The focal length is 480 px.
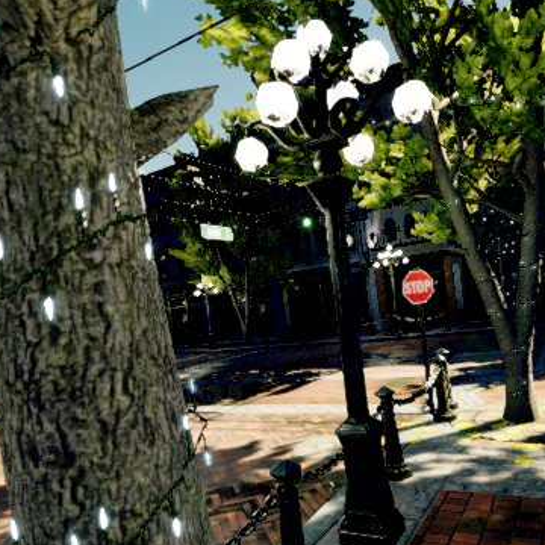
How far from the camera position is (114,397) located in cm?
74

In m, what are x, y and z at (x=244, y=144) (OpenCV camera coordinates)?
(-0.20, -0.93, 3.80)

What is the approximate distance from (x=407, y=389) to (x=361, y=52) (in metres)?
7.13

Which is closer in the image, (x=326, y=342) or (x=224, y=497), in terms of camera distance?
(x=224, y=497)

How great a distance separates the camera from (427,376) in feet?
21.3

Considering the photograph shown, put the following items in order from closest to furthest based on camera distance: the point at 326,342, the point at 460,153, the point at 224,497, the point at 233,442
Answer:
the point at 224,497, the point at 460,153, the point at 233,442, the point at 326,342

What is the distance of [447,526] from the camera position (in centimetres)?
338

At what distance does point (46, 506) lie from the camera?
71cm

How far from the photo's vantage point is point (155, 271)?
0.93m

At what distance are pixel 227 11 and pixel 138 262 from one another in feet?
19.0

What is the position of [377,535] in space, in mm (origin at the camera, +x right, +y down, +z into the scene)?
(733, 1833, 3138)

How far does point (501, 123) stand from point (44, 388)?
5.17m

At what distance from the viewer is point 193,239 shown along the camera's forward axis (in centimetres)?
2360

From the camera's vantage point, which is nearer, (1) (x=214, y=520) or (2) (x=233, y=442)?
(1) (x=214, y=520)

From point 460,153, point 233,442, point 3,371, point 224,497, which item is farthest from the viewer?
point 233,442

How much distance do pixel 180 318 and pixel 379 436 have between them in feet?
94.2

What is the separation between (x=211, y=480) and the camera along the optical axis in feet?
17.9

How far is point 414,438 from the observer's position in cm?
551

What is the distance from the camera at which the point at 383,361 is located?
13.5 metres

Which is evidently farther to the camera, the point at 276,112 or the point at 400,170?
the point at 400,170

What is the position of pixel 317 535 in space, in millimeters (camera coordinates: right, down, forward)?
(341, 2009, 3456)

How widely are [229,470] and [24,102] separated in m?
5.65

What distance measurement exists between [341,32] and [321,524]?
16.9ft
